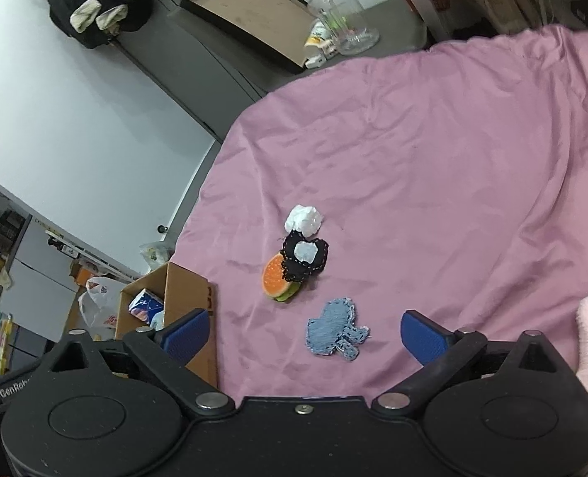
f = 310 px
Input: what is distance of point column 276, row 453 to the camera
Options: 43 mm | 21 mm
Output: 43 mm
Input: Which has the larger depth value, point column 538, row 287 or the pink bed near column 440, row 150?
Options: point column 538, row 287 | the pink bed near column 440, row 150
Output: the pink bed near column 440, row 150
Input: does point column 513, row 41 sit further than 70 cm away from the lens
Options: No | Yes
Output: No
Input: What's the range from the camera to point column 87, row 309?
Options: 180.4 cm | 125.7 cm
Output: 125.7 cm
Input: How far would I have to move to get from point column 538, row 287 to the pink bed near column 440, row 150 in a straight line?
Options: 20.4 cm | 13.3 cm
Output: 20.4 cm
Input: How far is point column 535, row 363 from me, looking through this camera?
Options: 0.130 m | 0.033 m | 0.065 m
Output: 0.065 m
